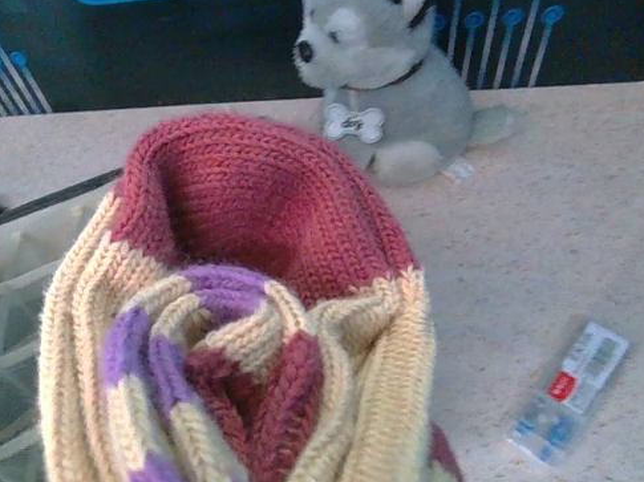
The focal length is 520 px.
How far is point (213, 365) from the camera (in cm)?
7.1
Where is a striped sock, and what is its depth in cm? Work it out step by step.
Location: (241, 352)
Endpoints: (40, 351), (433, 351)
Span in the image = 433 - 40 = 393 px
Actual span: about 5.3 cm
Depth = focal length * actual span / span in the image = 520 * 5.3 / 393 = 7.0 cm
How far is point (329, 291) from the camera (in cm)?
8.3
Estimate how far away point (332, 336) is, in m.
0.075
